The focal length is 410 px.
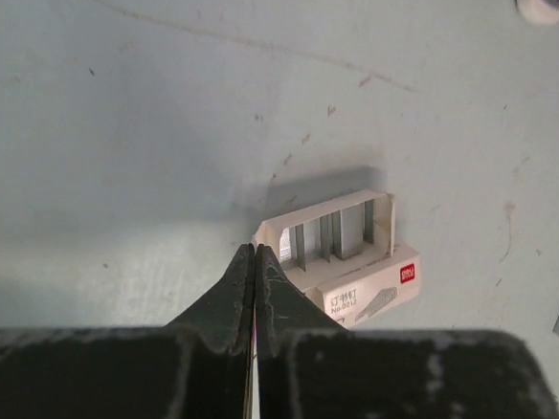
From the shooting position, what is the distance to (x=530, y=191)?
0.831ft

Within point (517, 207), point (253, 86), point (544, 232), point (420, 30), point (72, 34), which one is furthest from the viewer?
point (544, 232)

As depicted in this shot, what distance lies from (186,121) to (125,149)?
2.3 cm

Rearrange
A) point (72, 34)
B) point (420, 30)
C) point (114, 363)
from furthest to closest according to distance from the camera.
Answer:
point (420, 30) → point (72, 34) → point (114, 363)

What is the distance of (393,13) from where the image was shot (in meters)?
0.167

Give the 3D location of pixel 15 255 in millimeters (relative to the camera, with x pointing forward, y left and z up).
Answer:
(131, 87, -15)

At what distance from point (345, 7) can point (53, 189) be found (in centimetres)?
12.4

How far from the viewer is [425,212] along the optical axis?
216 mm

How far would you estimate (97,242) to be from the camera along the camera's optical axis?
0.142 metres

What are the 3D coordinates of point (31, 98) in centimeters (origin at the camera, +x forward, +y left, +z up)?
(11.8, 7.4, 3.3)

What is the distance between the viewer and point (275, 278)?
0.352 feet

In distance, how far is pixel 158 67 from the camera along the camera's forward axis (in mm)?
132

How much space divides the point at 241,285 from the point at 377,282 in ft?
0.326

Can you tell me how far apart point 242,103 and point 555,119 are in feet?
0.635

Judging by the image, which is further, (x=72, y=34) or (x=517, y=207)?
(x=517, y=207)

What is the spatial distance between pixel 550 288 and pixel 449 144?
0.573 ft

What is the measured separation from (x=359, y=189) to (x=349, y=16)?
0.073 m

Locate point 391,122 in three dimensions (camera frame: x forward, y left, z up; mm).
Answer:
(185, -49, 39)

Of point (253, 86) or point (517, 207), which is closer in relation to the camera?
point (253, 86)

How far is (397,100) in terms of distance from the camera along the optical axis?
183mm

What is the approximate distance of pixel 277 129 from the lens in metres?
0.160

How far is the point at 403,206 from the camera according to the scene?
0.207 m

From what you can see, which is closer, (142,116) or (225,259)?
(142,116)
